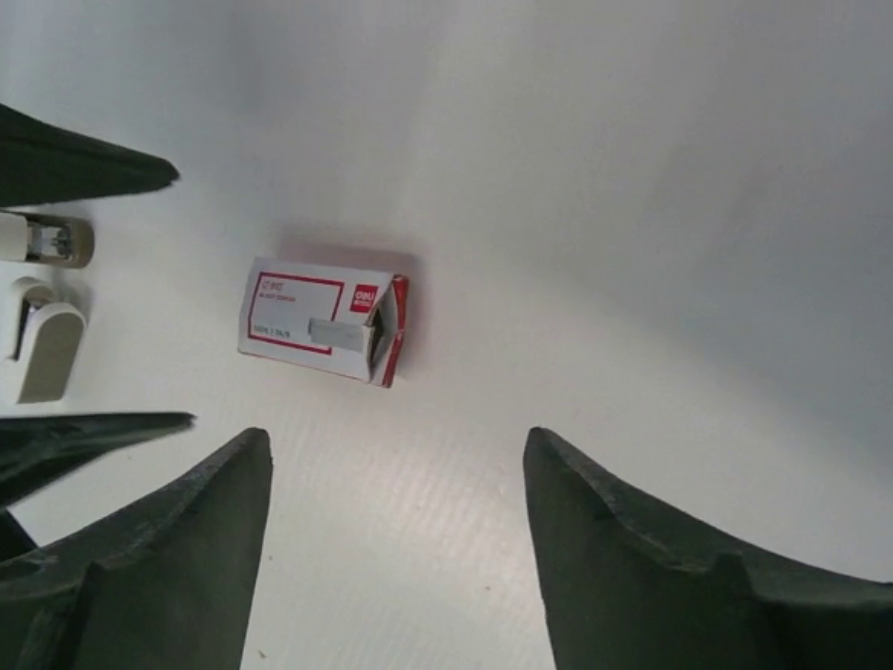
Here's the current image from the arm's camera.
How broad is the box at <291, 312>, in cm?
3.7 cm
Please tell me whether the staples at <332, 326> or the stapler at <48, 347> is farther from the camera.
the stapler
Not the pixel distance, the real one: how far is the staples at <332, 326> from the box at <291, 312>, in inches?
0.8 in
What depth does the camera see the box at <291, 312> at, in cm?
24.2 cm
